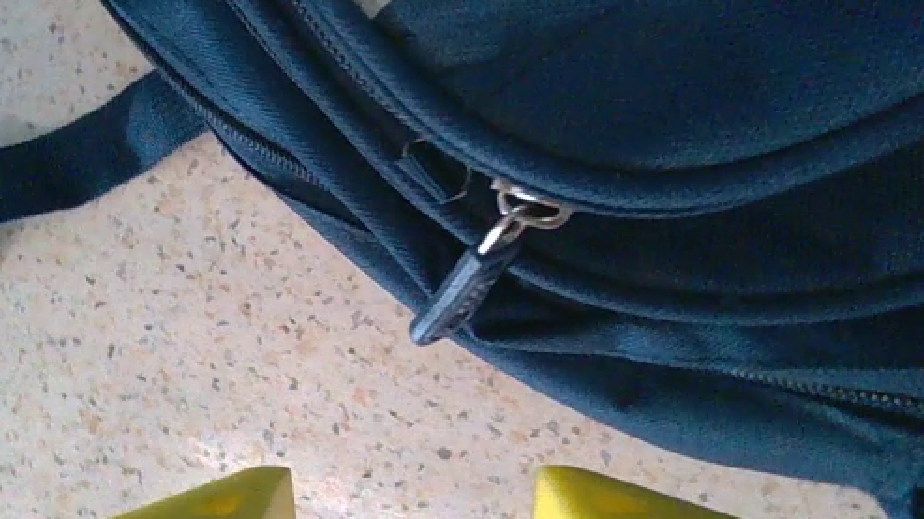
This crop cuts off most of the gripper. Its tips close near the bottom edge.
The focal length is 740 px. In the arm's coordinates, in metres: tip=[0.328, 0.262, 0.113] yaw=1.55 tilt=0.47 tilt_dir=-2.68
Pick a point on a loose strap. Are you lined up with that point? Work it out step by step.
Loose strap: at (45, 190)
Going straight down, the gripper lands at: (482, 378)
Error right in the picture ≈ -0.129 m
Error up in the picture ≈ 0.042 m
Picture right, in the arm's axes = (cos(yaw), sin(yaw)) = (cos(1.55), sin(1.55)) = (0.021, 1.000)
Picture up, in the arm's axes = (-sin(yaw), cos(yaw)) = (-1.000, 0.021)
Move = error right * picture right + error up * picture up = -0.129 * (0.021, 1.000) + 0.042 * (-1.000, 0.021) = (-0.045, -0.128) m
Target = tip + move = (0.328, 0.262) + (-0.045, -0.128) = (0.283, 0.134) m
Distance to move = sqrt((-0.045)^2 + (-0.128)^2) = 0.136 m
Lined up (within 0.02 m)? 0.136 >= 0.02, so no
